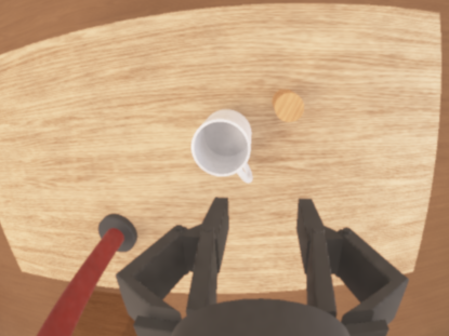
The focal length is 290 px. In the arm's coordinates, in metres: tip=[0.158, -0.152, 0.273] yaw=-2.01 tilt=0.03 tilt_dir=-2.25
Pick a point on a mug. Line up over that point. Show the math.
Mug: pixel (224, 145)
Going straight down, the gripper lands at: (258, 118)
Error right in the image ≈ -0.059 m
Error up in the image ≈ -0.048 m
Image right, in the arm's axes = (cos(yaw), sin(yaw)) = (cos(-2.01), sin(-2.01)) = (-0.425, -0.905)
Image up, in the arm's axes = (-sin(yaw), cos(yaw)) = (0.905, -0.425)
Move = error right · image right + error up · image up = -0.059 · (-0.425, -0.905) + (-0.048) · (0.905, -0.425) = (-0.018, 0.074) m
Goal = tip + move = (0.158, -0.152) + (-0.018, 0.074) = (0.140, -0.078) m
Length of the move = √((-0.018)² + 0.074²) = 0.076 m
Already lined up (within 0.02 m)? 0.076 ≥ 0.02, so no
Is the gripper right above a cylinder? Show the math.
Cylinder: pixel (288, 105)
Going straight down, the gripper lands at: (258, 118)
Error right in the image ≈ 0.043 m
Error up in the image ≈ 0.033 m
Image right, in the arm's axes = (cos(yaw), sin(yaw)) = (cos(-2.01), sin(-2.01)) = (-0.425, -0.905)
Image up, in the arm's axes = (-sin(yaw), cos(yaw)) = (0.905, -0.425)
Move = error right · image right + error up · image up = 0.043 · (-0.425, -0.905) + 0.033 · (0.905, -0.425) = (0.012, -0.053) m
Goal = tip + move = (0.158, -0.152) + (0.012, -0.053) = (0.170, -0.205) m
Length of the move = √(0.012² + (-0.053)²) = 0.054 m
Lined up (within 0.02 m)? 0.054 ≥ 0.02, so no
